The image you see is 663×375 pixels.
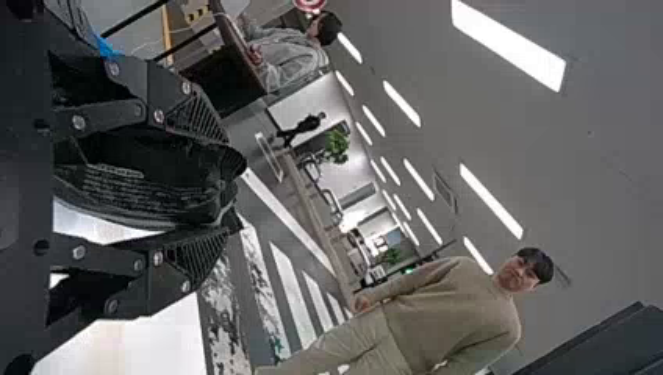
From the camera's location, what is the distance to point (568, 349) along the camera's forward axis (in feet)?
4.245

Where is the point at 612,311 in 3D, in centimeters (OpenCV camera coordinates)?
(259.1, 118.6, 316.9)

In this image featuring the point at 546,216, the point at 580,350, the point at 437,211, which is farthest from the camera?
the point at 437,211

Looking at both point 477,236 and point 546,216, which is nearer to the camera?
point 546,216

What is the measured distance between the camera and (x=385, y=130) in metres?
6.828

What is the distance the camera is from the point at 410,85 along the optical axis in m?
5.085

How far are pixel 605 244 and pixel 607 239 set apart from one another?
0.067m

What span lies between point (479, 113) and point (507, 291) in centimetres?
241.6

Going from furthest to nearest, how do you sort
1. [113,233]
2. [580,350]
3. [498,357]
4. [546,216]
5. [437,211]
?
[437,211], [546,216], [498,357], [580,350], [113,233]

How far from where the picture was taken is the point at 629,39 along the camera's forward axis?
1.776m

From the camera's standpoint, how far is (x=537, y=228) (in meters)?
3.715

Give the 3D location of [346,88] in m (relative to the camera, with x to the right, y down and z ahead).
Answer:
(0.204, -2.104, 7.303)

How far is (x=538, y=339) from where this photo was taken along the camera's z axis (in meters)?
5.534

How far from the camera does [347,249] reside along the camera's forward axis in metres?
7.160

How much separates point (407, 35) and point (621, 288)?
351.2 cm

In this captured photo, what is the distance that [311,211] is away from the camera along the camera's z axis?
716.9cm

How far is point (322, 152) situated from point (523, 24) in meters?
5.093

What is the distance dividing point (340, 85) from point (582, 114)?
17.820 ft

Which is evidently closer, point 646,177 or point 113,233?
point 113,233

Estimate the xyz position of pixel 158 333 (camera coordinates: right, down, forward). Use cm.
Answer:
(-24.0, 20.0, 45.5)

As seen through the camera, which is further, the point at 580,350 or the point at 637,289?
the point at 637,289

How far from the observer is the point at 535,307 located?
193.13 inches

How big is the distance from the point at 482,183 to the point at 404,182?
2674 mm
